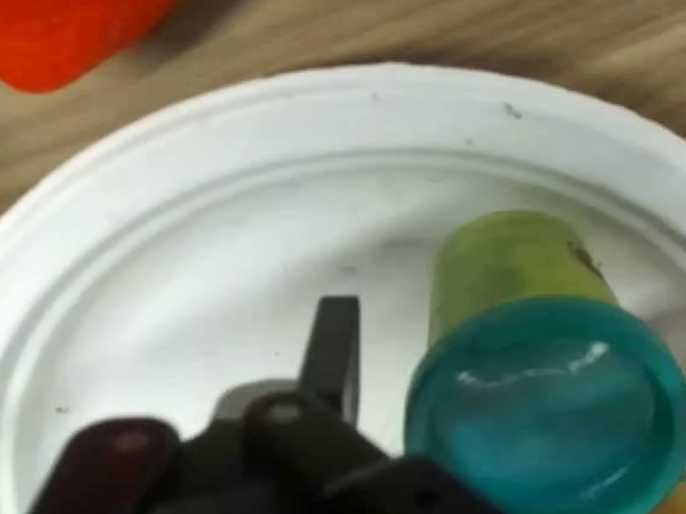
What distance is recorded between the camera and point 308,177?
6.92 inches

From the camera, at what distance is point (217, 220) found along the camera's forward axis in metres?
0.182

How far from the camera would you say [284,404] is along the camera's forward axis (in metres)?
0.119

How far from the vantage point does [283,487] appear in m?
0.110

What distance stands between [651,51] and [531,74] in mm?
26

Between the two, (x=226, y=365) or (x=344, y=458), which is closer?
(x=344, y=458)

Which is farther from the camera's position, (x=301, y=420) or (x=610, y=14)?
(x=610, y=14)

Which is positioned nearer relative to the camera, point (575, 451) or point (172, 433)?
point (172, 433)

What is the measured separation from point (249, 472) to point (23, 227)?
0.275 ft

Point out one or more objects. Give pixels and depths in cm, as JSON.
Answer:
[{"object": "teal-lidded tub", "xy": [550, 408], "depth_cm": 15.2}]

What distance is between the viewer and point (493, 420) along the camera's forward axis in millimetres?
153

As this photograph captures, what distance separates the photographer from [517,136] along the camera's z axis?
0.530ft

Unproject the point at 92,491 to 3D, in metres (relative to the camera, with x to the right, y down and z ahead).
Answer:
(-0.028, 0.027, 0.104)

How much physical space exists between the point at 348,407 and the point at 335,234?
6.5cm

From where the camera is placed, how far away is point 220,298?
20.1cm

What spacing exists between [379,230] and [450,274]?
21 millimetres

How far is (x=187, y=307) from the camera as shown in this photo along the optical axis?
0.202m

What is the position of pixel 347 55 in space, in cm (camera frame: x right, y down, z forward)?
(0.1, -4.2, 17.9)
